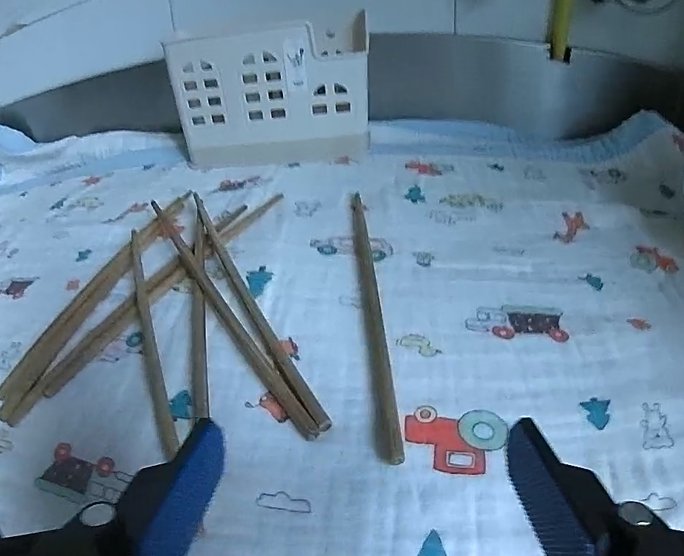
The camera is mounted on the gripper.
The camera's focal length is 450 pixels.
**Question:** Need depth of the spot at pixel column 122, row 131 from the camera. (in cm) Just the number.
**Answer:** 50.1

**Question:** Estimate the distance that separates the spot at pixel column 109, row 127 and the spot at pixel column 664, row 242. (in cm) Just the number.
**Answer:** 62.9

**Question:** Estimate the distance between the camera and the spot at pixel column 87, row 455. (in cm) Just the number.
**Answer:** 18.2

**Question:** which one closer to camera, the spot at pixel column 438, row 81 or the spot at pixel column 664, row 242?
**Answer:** spot at pixel column 664, row 242

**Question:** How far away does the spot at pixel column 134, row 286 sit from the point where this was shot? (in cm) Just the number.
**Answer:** 29.0

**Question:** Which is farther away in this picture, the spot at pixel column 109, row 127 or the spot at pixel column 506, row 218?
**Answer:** spot at pixel column 109, row 127

